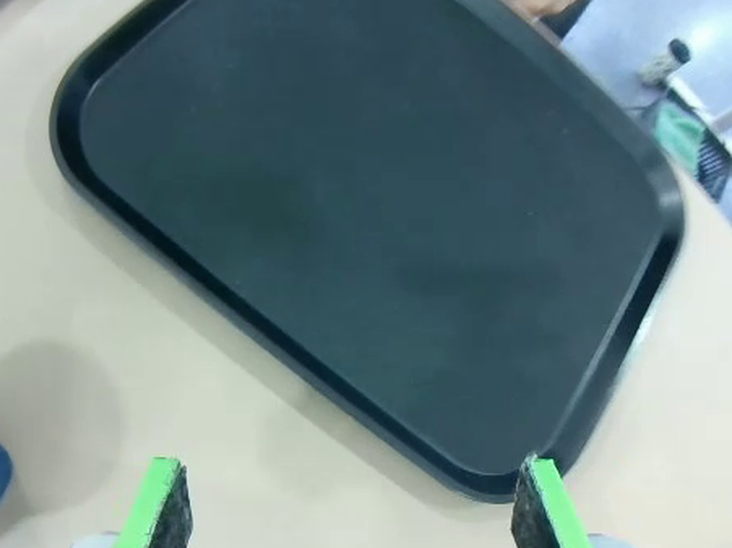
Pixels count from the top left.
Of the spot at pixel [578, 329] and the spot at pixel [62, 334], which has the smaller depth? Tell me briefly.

The spot at pixel [62, 334].

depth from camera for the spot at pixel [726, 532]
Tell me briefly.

Roughly 33.8 cm from the viewpoint.

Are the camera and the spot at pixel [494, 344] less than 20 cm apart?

No

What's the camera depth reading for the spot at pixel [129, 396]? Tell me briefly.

26.0 cm.

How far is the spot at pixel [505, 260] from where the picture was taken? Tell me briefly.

Approximately 32.3 cm.

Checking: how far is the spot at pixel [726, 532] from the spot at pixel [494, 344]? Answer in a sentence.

They're about 24.4 cm apart.

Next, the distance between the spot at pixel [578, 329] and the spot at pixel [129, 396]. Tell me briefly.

Looks like 24.9 cm.

